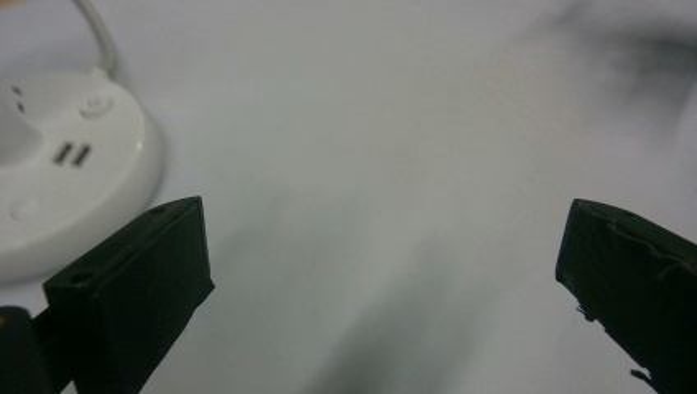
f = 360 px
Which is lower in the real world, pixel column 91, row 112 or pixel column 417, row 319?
pixel column 417, row 319

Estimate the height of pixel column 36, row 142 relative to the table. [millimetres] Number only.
32

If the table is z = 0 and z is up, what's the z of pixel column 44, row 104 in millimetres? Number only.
31

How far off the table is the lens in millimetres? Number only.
170

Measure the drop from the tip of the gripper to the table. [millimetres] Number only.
76

